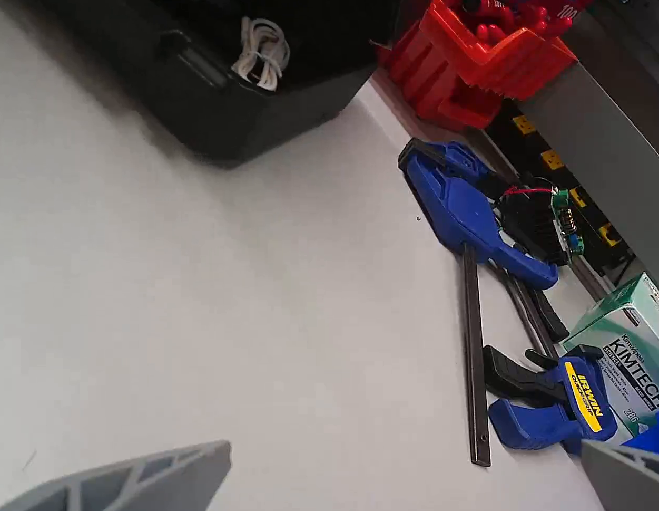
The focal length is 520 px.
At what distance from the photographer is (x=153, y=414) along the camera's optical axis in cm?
19.8

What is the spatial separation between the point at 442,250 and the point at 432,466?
0.200 m

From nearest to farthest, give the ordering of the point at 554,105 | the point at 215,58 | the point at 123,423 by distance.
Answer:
the point at 123,423 < the point at 215,58 < the point at 554,105

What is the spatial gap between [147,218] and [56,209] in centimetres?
4.2

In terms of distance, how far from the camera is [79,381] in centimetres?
19.1

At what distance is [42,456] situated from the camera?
166mm

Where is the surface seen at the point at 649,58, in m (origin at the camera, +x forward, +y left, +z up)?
(0.501, -0.336, 0.219)

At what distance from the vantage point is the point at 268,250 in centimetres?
29.5

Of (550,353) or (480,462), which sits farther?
(550,353)

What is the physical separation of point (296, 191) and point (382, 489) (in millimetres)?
199

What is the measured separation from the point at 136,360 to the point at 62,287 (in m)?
0.042

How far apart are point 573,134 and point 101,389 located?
0.522m

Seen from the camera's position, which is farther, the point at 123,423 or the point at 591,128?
the point at 591,128

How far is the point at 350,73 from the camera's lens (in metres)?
0.353

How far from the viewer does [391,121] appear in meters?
0.530

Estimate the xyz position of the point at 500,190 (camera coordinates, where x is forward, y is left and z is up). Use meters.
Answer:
(0.527, -0.176, 0.072)

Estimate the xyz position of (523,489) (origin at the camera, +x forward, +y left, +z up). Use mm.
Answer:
(285, -116, -141)

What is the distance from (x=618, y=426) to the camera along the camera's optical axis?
0.373 metres

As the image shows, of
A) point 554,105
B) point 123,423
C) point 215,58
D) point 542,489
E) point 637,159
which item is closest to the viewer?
point 123,423

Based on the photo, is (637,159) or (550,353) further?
(637,159)

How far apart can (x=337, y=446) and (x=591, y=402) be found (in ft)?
0.738

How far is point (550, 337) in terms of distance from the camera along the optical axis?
1.376ft

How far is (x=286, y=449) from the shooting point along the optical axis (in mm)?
219
